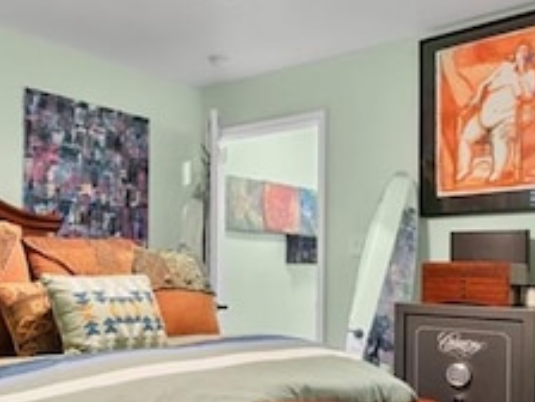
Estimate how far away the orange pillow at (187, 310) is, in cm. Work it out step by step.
Opposite edges: (160, 312), (218, 312)
True size ≈ 22.8 cm
Apparent size = 218 − 160 = 58 px
Focal length ≈ 640 px
Distance = focal length × true size ÷ apparent size = 640 × 22.8 ÷ 58 = 251.6 cm
